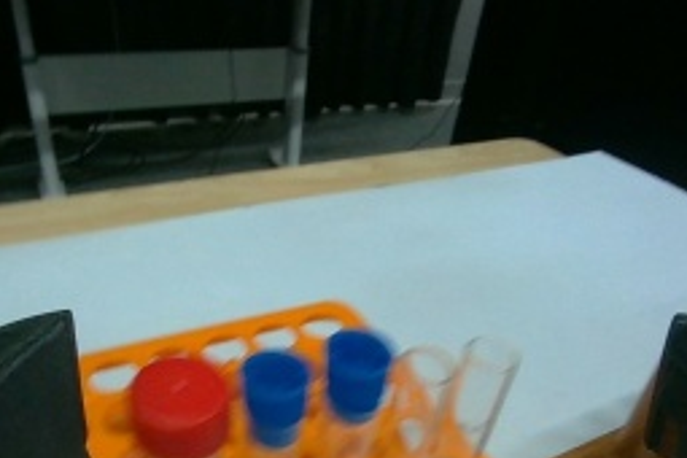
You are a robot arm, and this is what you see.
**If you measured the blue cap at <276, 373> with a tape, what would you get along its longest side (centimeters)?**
Measured end to end, the blue cap at <276, 373> is approximately 2.2 centimeters.

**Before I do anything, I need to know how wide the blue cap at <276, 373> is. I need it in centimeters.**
The blue cap at <276, 373> measures 1.3 centimeters across.

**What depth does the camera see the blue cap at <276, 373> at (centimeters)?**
The z-distance from the camera to the blue cap at <276, 373> is 13.2 centimeters.

